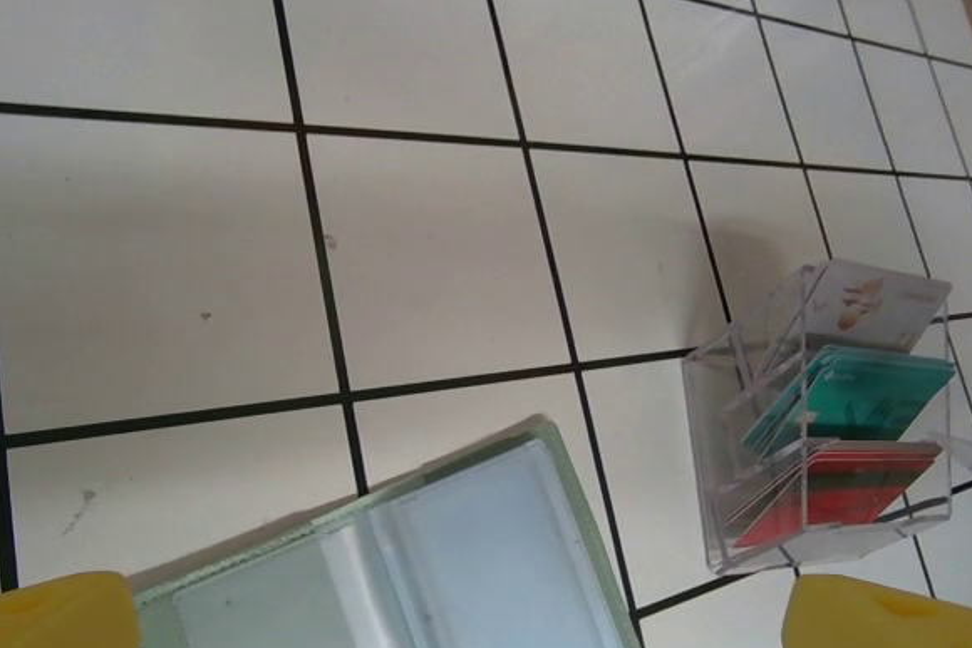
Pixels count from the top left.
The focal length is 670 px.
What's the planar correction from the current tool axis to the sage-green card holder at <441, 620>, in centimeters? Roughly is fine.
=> left 1 centimeter, down 10 centimeters
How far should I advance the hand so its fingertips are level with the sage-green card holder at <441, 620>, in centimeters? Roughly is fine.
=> 9 centimeters
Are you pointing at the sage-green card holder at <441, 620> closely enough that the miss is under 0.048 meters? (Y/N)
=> N
